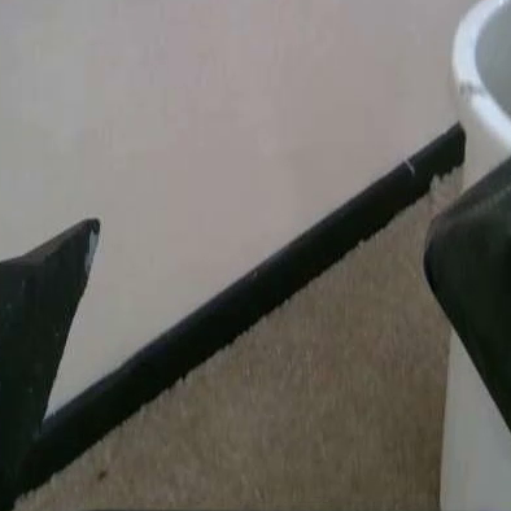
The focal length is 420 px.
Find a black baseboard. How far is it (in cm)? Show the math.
Location: (231, 313)
Edges: (228, 287), (253, 322)
Span in the image = √((253 - 228)² + (322 - 287)²) = 43 px
Actual span ≈ 4.8 cm
Depth = focal length · actual span / span in the image = 420 · 4.8 / 43 = 46.9 cm
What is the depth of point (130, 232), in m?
0.38
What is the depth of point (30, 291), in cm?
9.0
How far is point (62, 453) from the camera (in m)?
0.41
